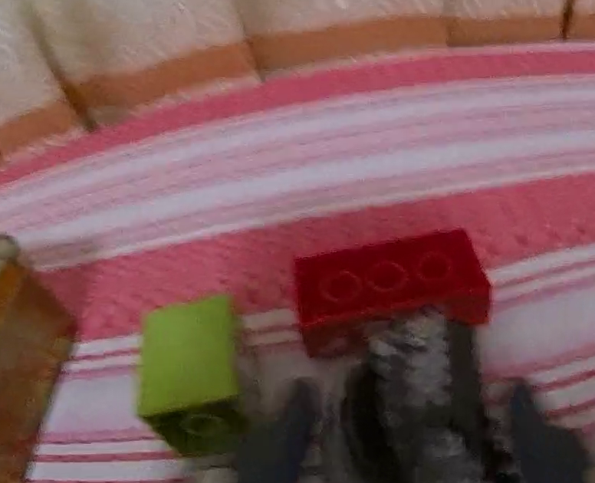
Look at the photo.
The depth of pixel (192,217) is 9.3 inches.
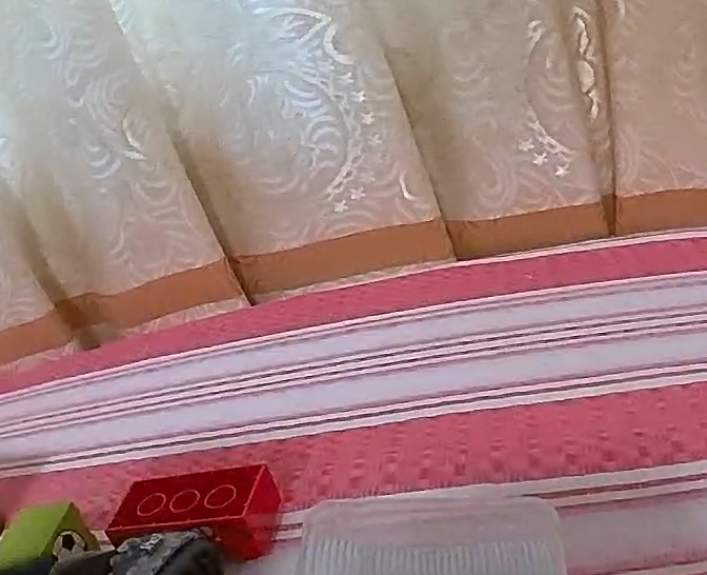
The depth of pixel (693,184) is 15.7 inches.
